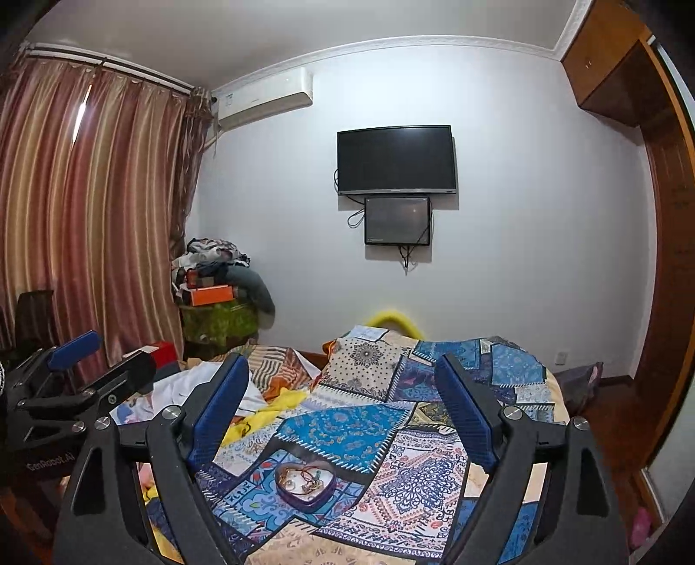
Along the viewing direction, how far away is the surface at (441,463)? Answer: 0.350 m.
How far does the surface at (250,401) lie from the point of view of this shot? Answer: 0.861 m.
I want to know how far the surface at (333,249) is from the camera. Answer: 1.757 m.
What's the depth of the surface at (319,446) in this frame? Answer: 0.456 m.
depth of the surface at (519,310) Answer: 1.401 m.
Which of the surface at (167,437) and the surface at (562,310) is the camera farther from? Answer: The surface at (562,310).
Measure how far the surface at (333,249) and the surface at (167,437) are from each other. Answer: 1.717 m.
